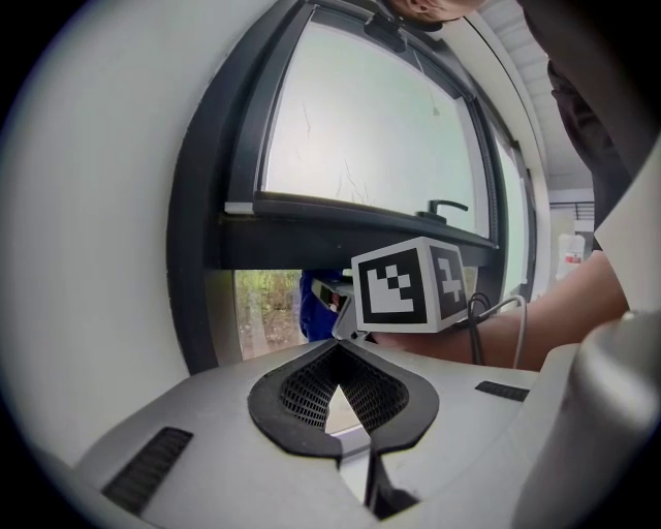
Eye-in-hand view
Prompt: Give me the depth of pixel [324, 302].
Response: 19.9 cm.

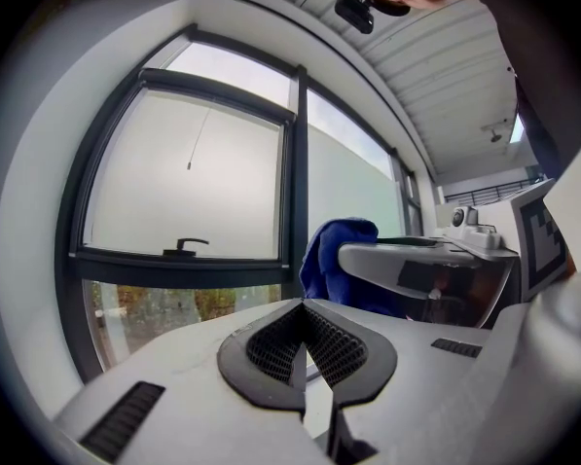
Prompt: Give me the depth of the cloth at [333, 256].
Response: 13.0 cm.

